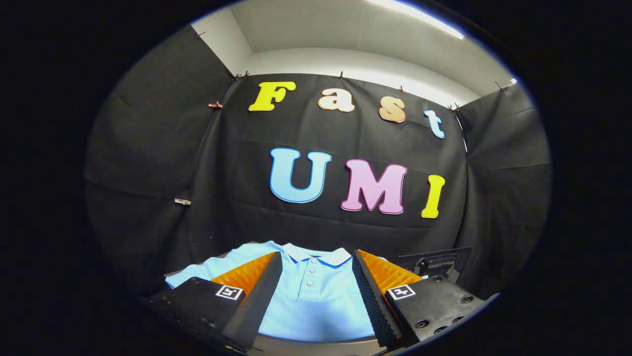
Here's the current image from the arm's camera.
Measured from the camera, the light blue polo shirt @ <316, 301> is 19.2 cm away.
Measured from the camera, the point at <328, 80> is 98.6 cm away.
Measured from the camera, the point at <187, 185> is 77.0 cm away.
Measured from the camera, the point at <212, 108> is 83.1 cm away.
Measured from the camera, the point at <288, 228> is 82.9 cm away.
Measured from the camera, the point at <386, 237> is 83.0 cm away.
